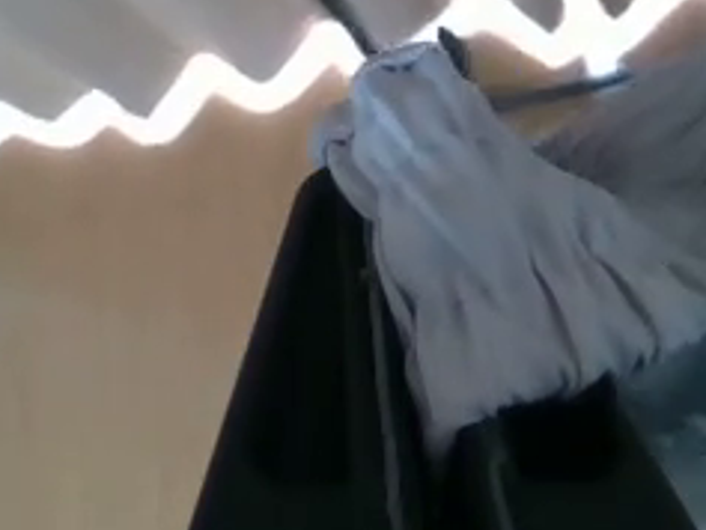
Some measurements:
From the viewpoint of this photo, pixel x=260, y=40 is 119.5 cm away.
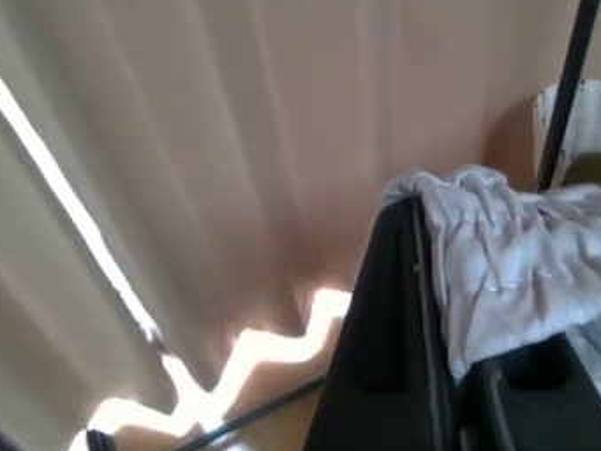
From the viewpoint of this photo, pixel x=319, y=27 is 68.8 cm away.
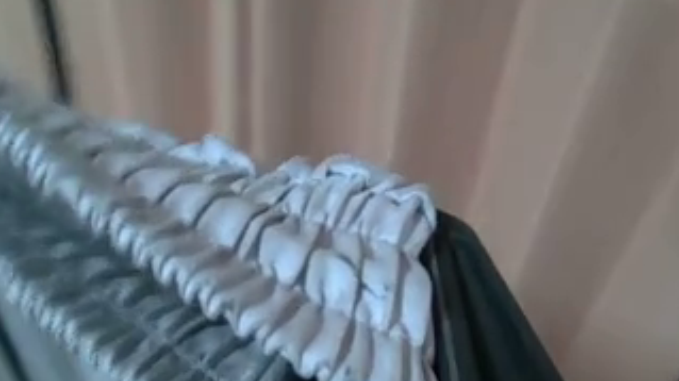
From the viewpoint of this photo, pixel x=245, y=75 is 84.4 cm away.
